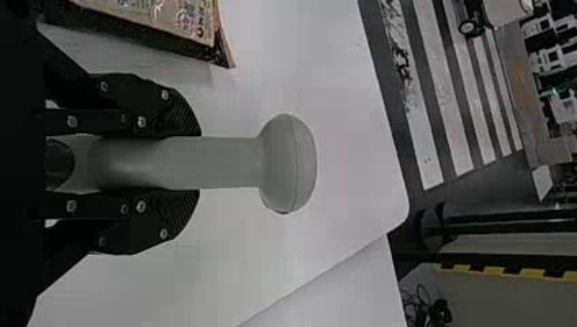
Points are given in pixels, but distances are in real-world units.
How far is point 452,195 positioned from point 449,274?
0.819 metres

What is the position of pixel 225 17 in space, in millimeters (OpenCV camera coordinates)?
(-78, -166, 337)

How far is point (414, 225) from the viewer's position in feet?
6.761

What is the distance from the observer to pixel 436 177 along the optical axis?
2.453 meters

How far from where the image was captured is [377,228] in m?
0.455

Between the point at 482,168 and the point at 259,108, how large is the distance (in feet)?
12.216

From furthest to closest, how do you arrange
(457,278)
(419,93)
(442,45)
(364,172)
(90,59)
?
(442,45) > (419,93) > (457,278) > (364,172) > (90,59)

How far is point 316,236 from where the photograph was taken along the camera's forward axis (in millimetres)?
366

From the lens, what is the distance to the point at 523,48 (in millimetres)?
6380

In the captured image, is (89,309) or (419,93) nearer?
(89,309)

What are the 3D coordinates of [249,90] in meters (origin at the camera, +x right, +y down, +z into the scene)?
(-0.050, -0.082, 0.338)

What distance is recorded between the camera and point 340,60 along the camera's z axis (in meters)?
0.474

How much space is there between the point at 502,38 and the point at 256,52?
22.299ft

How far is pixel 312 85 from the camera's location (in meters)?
0.416

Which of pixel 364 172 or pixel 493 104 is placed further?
pixel 493 104

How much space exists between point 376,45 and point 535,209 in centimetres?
458.3

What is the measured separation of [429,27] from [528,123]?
3.915 m

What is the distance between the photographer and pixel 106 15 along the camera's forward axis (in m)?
0.220

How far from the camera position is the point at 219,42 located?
0.936 feet

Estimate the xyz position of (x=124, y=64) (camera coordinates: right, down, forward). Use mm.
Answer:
(-144, -83, 251)

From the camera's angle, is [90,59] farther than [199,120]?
No

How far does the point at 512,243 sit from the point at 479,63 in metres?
2.944

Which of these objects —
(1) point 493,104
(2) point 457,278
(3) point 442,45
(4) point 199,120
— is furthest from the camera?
(1) point 493,104
